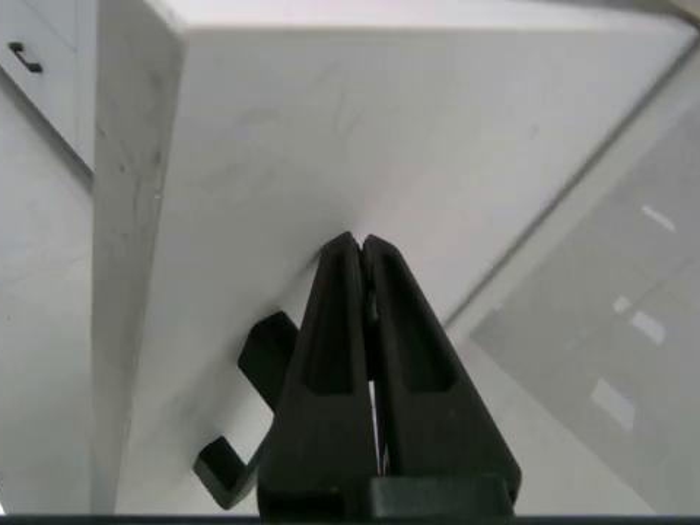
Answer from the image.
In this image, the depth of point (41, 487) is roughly 621 millimetres.
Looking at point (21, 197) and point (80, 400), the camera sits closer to point (80, 400).
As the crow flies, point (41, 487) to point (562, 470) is 899 millimetres.
